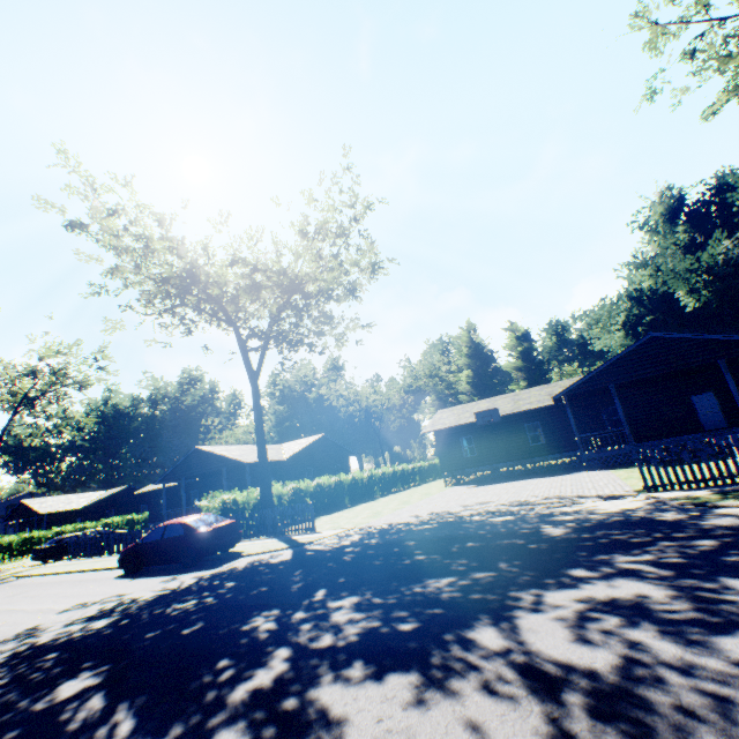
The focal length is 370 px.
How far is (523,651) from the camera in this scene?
12.4 feet

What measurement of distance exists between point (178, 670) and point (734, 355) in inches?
1017

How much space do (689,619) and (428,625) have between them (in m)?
2.82

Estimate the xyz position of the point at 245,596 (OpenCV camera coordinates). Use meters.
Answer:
(-2.61, 4.77, 7.77)

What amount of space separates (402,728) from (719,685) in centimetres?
248

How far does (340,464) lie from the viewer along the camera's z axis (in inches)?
1556

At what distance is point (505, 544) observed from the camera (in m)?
8.12

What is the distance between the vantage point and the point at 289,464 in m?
32.7

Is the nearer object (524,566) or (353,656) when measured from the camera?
(353,656)

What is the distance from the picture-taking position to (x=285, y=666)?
14.4 ft

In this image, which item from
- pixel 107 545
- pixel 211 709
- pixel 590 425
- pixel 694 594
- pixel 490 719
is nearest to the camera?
pixel 490 719

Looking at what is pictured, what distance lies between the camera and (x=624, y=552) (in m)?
6.20

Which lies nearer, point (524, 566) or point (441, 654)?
point (441, 654)

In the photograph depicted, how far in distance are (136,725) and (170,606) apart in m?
4.98

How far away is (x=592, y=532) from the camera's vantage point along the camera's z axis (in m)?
7.72

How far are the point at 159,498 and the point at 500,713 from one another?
149ft

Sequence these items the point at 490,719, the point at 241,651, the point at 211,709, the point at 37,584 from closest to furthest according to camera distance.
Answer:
the point at 490,719, the point at 211,709, the point at 241,651, the point at 37,584

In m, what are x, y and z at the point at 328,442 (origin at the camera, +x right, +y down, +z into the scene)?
(-4.30, 7.70, 38.78)

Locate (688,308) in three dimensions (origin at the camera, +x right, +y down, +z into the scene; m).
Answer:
(26.93, -5.11, 31.17)

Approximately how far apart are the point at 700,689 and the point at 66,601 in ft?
48.1

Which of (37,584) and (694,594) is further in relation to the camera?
(37,584)

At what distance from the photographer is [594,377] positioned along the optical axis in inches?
851

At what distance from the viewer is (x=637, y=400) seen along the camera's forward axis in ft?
80.6
